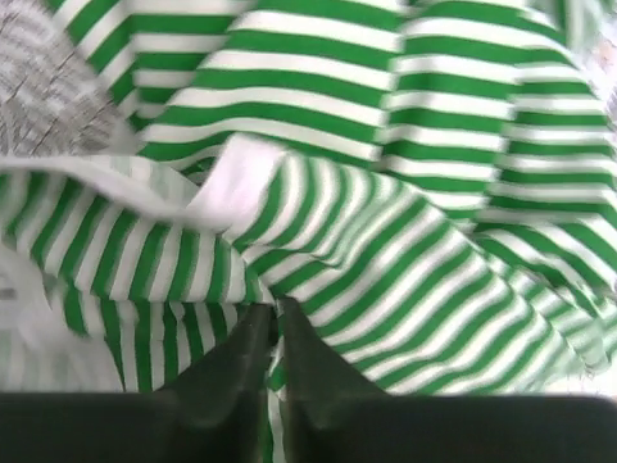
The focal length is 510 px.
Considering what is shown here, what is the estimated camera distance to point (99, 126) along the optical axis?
15.5cm

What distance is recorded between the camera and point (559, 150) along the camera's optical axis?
169mm

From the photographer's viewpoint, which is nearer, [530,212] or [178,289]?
[178,289]

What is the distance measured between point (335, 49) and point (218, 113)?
0.114 ft

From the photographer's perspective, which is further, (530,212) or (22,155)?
(530,212)

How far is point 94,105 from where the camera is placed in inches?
6.02

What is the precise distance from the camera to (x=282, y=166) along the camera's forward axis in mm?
128

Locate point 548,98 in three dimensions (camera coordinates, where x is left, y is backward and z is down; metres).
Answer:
(-0.077, -0.166, -0.043)

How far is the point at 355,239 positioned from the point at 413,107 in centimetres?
4.1

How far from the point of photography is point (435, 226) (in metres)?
0.149

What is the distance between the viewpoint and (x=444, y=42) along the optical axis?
146 mm

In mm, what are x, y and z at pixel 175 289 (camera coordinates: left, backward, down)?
(40, -148, 17)

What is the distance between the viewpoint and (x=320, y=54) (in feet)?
0.433

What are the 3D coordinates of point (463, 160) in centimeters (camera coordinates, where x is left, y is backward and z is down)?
(-4.6, -15.3, -2.1)

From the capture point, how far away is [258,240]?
13.6 cm

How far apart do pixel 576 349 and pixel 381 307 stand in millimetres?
76

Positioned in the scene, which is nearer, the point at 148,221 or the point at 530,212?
the point at 148,221

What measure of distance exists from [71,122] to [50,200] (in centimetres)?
2.6

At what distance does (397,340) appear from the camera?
0.152m

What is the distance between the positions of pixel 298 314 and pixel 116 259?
59 millimetres

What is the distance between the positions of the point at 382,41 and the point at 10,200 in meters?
0.115
